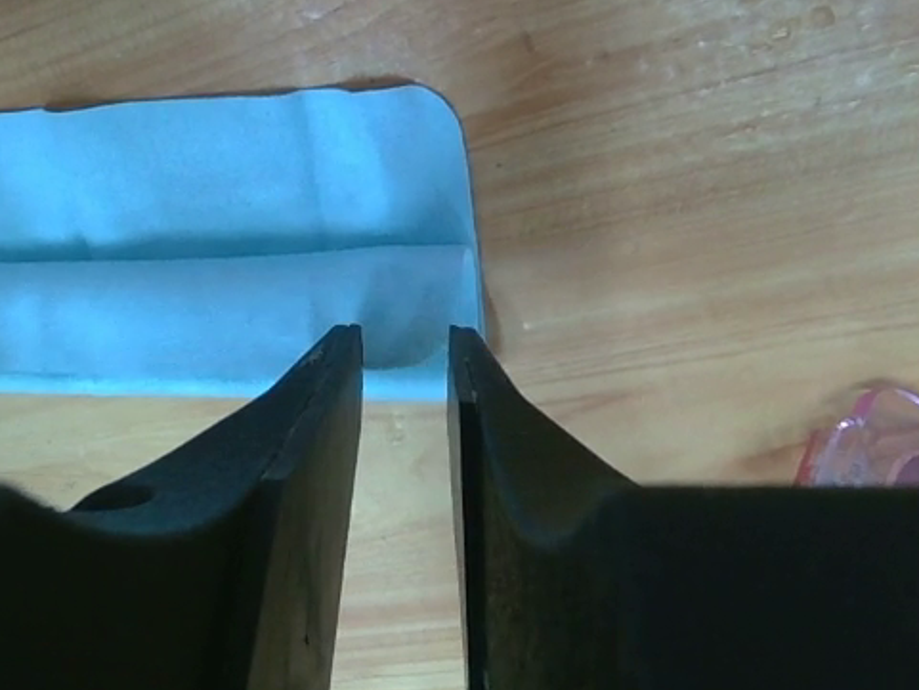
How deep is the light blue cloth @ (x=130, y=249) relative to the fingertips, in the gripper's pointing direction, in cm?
Estimated 3.0 cm.
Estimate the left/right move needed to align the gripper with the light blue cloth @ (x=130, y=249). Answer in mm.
59 mm left.
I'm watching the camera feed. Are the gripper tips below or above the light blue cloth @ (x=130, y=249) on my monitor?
The gripper tips appear below the light blue cloth @ (x=130, y=249) in the 2D image.
